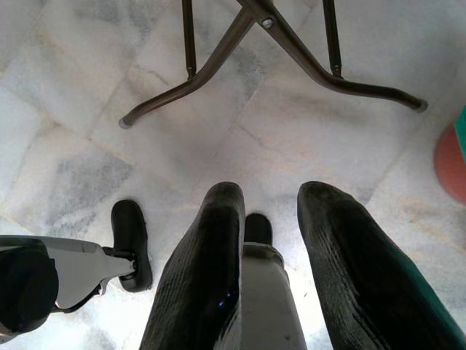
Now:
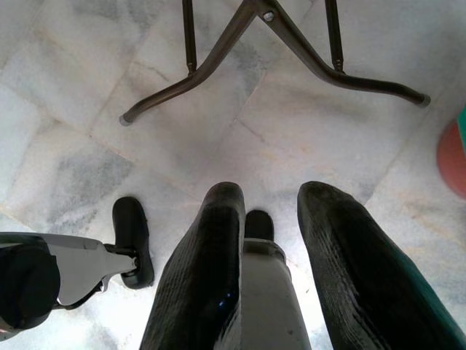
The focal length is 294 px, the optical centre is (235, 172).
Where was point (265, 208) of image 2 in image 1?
[264, 212]
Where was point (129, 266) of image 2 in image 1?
[128, 269]
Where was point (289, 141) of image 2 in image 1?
[288, 145]
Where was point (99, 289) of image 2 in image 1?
[97, 293]
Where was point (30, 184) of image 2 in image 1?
[29, 186]
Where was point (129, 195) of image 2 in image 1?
[129, 198]
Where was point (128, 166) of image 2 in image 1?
[127, 169]
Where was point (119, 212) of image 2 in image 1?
[117, 215]
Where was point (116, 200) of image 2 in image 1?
[115, 203]
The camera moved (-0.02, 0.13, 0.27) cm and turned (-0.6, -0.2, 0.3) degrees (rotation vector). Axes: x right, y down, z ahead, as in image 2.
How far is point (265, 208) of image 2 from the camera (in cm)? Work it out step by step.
Match in image 1: (264, 212)
Lens distortion: small
With the camera's turn undone = (264, 212) rotated by (0.6, 0.2, -0.3) degrees = (265, 209)
Shift in y = 209 − 208 = 1 px, too small to triangulate
Depth ≈ 63.1 cm
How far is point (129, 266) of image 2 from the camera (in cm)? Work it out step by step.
Match in image 1: (128, 269)
Lens distortion: small
With the camera's turn undone = (128, 269) rotated by (0.6, 0.2, -0.3) degrees = (130, 266)
Shift in x = 130 − 129 = 1 px, too small to triangulate
Depth ≈ 56.7 cm
